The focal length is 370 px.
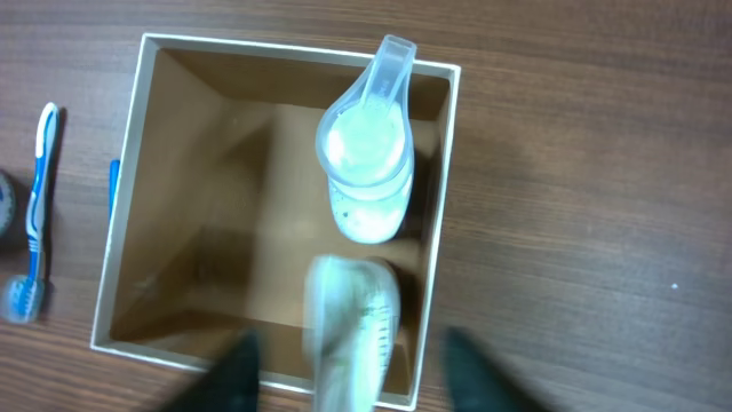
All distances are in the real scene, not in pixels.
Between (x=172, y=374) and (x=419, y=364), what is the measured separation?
0.748 feet

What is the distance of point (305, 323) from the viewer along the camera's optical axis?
30.0cm

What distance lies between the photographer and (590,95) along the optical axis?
291 millimetres

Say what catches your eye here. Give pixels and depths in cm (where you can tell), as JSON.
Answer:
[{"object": "white tube", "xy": [348, 332]}, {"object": "pump bottle", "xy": [366, 172], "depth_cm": 14.3}]

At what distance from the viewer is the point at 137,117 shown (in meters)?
0.217

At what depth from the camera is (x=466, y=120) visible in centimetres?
29.9

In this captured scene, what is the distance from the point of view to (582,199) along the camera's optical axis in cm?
28.7

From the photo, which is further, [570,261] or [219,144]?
[219,144]

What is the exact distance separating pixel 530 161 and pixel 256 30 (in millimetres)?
254

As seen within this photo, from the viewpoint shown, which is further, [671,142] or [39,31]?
[39,31]

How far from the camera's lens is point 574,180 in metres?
0.289

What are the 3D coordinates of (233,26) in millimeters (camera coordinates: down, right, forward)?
(-155, -112, 321)

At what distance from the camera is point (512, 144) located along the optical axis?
0.294m

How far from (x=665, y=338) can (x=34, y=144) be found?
548 millimetres

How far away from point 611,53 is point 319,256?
28.4 centimetres

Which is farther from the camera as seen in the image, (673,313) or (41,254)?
(41,254)

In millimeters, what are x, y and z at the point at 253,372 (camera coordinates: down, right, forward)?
(35, -23, 76)

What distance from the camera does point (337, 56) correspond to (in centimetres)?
20.8
